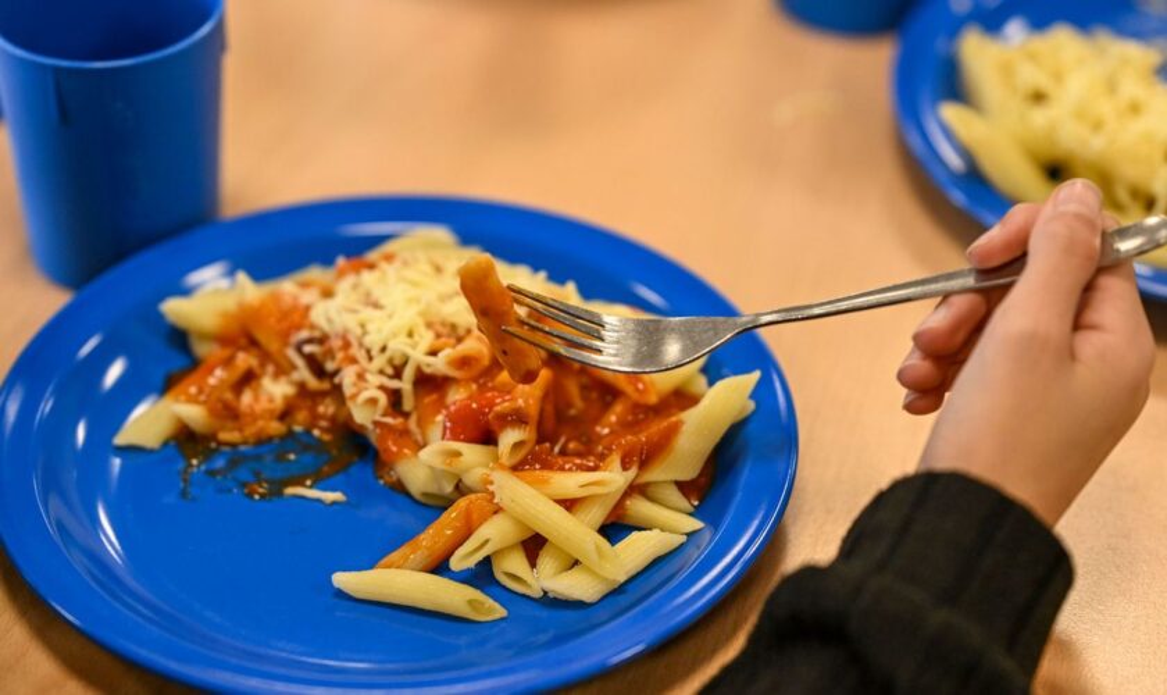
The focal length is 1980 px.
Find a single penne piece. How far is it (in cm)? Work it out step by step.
Pixel: (418, 592)
Endpoints: (332, 576), (506, 609)
Span in pixels = sqrt((506 - 332)^2 + (609 - 576)^2) = 177 px
Physical span: about 5.0 cm
Distance from the camera = focal length * physical span / span in pixels = 1980 * 5.0 / 177 = 55.9 cm
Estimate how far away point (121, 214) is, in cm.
67.9
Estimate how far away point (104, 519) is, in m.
0.595
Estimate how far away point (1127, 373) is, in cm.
53.2
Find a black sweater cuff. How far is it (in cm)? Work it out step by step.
Pixel: (966, 559)
Endpoints: (871, 503), (1057, 606)
Span in pixels = sqrt((1057 - 871)^2 + (606 - 503)^2) = 213 px
Physical span: about 5.4 cm
Distance from the camera = focal length * physical span / span in pixels = 1980 * 5.4 / 213 = 50.2 cm
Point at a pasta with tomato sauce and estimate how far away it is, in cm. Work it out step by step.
Pixel: (449, 417)
Endpoints: (171, 323), (699, 501)
Span in pixels = sqrt((699 - 171)^2 + (501 - 323)^2) = 557 px
Physical span: about 17.3 cm
Distance from the camera = focal length * physical span / span in pixels = 1980 * 17.3 / 557 = 61.5 cm
